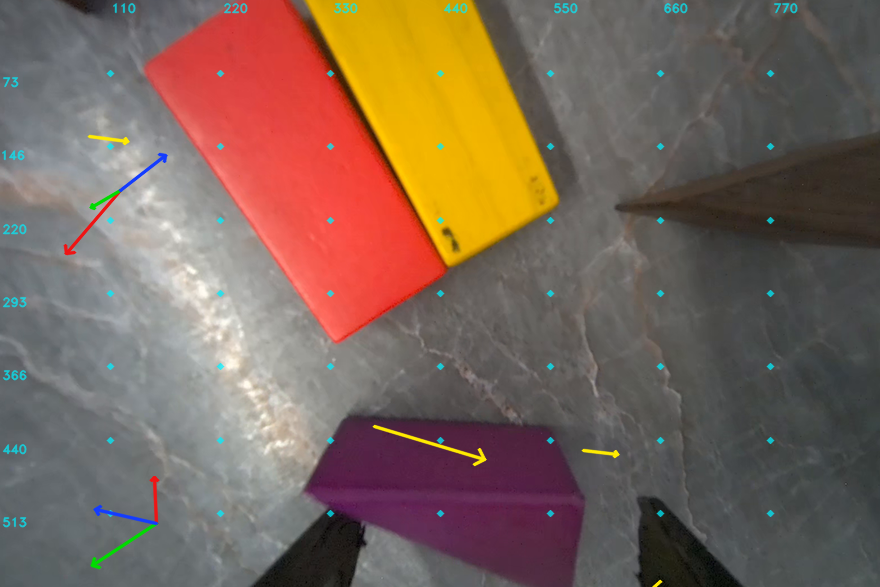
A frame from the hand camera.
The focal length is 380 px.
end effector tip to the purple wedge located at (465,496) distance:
2.0 centimetres
